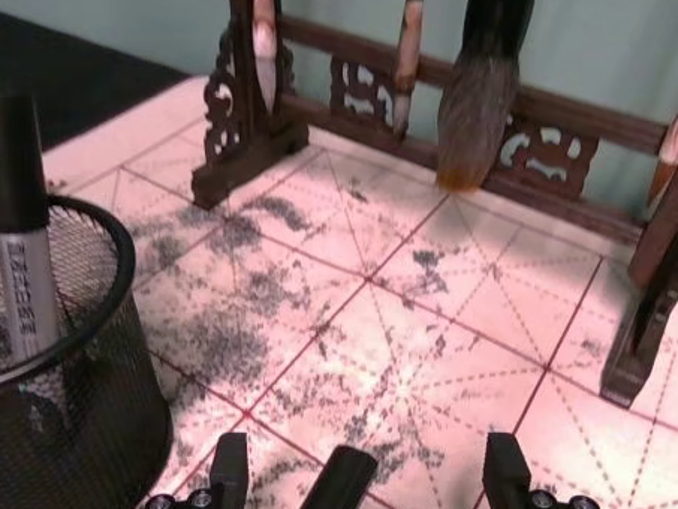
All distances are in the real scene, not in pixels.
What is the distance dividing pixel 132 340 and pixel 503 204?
0.842 feet

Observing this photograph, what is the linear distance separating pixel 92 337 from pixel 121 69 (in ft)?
1.335

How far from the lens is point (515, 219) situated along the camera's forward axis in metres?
0.367

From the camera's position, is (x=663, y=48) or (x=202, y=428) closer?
(x=202, y=428)

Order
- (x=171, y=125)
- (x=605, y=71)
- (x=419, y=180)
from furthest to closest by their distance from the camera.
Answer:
(x=171, y=125), (x=419, y=180), (x=605, y=71)

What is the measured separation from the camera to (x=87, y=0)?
0.517 meters

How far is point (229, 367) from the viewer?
0.277 metres

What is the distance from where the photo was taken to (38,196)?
198 mm

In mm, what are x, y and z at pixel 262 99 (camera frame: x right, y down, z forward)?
(-48, -97, 369)

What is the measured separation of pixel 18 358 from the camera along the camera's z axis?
212 millimetres

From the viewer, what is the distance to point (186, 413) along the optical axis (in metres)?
0.258

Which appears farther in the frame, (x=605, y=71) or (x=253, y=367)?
(x=605, y=71)

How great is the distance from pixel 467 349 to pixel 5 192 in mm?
208

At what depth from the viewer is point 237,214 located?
36.5 centimetres

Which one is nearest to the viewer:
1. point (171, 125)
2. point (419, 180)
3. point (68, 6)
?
point (419, 180)

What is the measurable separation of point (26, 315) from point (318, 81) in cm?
28.6

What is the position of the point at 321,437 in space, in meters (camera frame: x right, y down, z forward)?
(-0.008, 0.078, 0.250)

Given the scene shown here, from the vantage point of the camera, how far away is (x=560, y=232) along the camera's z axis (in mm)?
358

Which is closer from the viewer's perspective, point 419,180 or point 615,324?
point 615,324

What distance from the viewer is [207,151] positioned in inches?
14.05

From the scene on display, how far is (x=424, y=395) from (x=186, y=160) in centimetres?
24.2

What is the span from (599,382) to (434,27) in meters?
0.247

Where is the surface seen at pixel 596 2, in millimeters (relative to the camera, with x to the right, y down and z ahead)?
(146, -143, 332)
